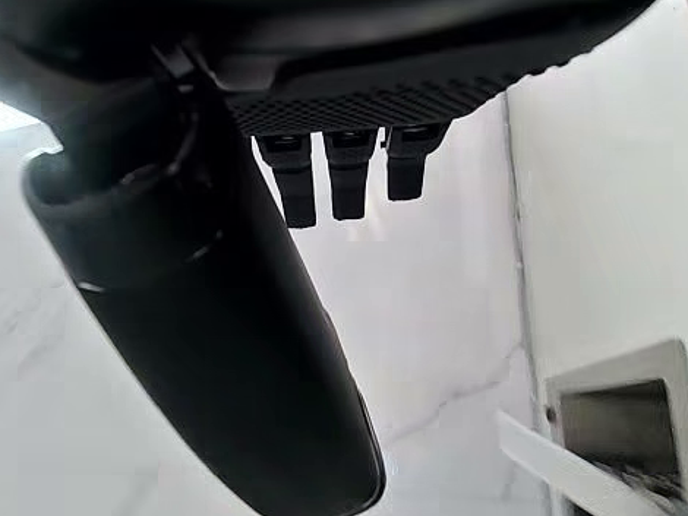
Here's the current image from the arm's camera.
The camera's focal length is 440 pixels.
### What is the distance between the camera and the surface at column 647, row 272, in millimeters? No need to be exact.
The depth is 347 mm.

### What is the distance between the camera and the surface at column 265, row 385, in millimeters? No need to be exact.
It's about 64 mm away.

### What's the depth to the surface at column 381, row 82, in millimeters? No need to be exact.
Estimated at 60 mm.

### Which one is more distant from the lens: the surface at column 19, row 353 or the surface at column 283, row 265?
The surface at column 19, row 353 is further.

